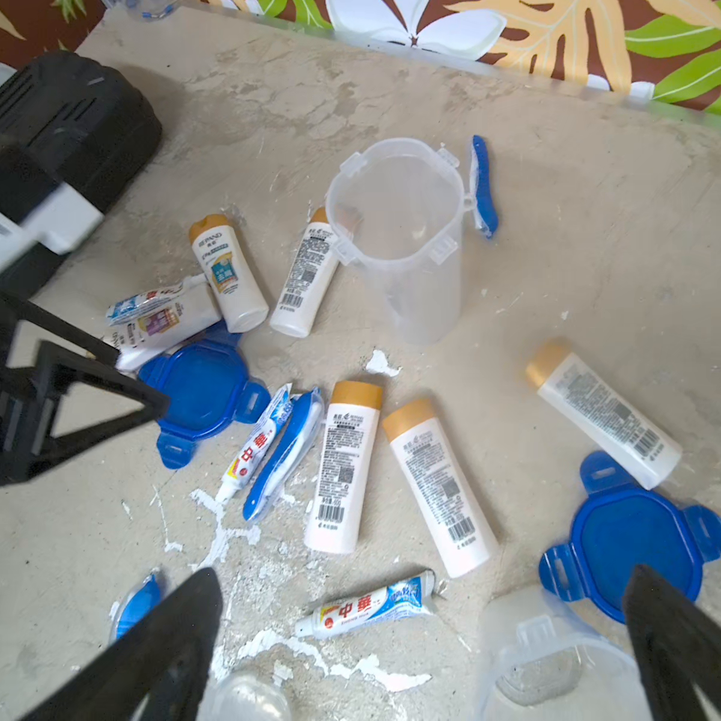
To bring the fingertips to the toothpaste tube located at 400,599, the gripper must move one inch to the left, seven inches down and five inches forward.
Right now, the blue lid located at 628,529 is ten inches from the gripper tips.
